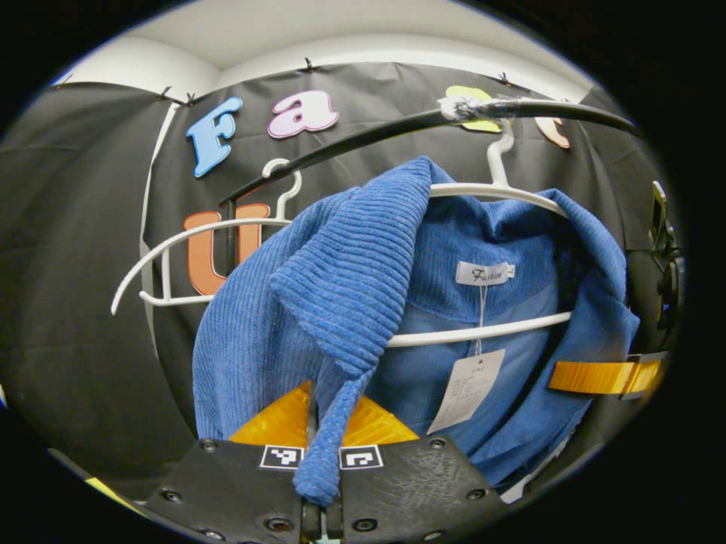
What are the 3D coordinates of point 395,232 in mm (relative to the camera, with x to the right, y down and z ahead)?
(13, -18, 94)

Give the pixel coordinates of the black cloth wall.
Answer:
[69, 264]

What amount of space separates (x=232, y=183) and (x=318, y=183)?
0.261 m

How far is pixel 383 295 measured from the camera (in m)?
0.089

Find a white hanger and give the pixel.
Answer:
(492, 193)

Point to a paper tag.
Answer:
[468, 389]

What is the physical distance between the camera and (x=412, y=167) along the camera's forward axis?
114 mm

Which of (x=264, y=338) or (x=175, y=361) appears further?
(x=175, y=361)

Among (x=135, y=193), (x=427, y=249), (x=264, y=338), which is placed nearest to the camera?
(x=264, y=338)

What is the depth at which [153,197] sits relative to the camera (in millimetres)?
552

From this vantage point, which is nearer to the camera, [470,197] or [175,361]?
[470,197]

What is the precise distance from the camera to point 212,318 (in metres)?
0.105

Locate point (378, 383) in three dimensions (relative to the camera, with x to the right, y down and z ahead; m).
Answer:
(0.011, 0.074, 0.129)

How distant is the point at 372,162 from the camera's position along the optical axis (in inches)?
21.24

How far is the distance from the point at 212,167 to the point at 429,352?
77.9 centimetres

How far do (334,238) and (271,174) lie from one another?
21.1 centimetres

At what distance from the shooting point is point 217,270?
568mm

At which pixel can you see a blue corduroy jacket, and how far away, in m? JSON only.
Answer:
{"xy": [341, 279], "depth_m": 0.089}

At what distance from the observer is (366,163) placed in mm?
541

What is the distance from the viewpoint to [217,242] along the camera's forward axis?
0.568m

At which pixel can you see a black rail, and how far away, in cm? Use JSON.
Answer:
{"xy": [371, 136], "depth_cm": 17.2}

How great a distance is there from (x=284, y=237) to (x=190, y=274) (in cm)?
64.9
